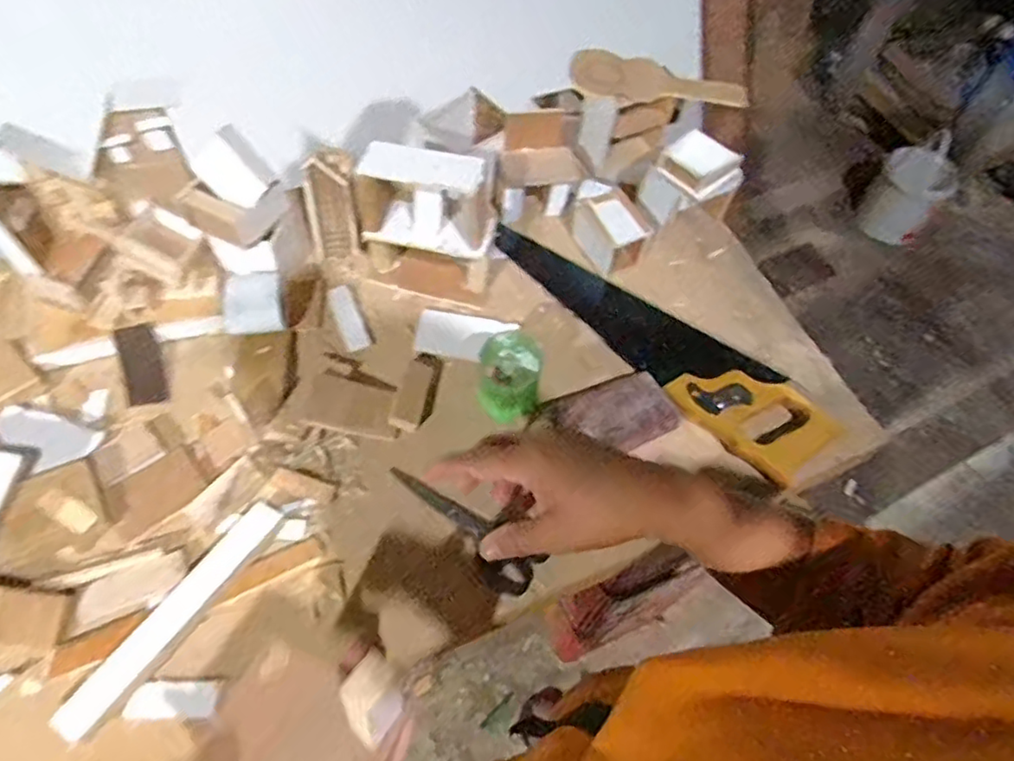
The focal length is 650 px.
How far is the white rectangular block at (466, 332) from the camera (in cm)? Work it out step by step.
Edge pixels: (422, 312), (518, 328)
True span ≈ 10.1 cm
Span in pixels = √((518 - 422)² + (328 - 312)²) = 97 px
Distance from the camera = focal length × true span / span in pixels = 650 × 10.1 / 97 = 67.7 cm
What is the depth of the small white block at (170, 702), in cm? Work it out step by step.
Edge pixels: (128, 700), (217, 700)
True span ≈ 6.6 cm
Span in pixels = 217 - 128 = 89 px
Distance from the camera = focal length × true span / span in pixels = 650 × 6.6 / 89 = 48.2 cm
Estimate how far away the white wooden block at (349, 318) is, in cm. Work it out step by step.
Edge pixels: (335, 286), (361, 350)
True span ≈ 7.1 cm
Span in pixels = √((361 - 335)² + (350 - 286)²) = 69 px
Distance from the camera = focal length × true span / span in pixels = 650 × 7.1 / 69 = 66.9 cm
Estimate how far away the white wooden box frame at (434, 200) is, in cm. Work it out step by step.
Edge pixels: (357, 200), (493, 200)
True span ≈ 12.9 cm
Span in pixels = 493 - 357 = 136 px
Distance from the camera = focal length × true span / span in pixels = 650 × 12.9 / 136 = 61.7 cm
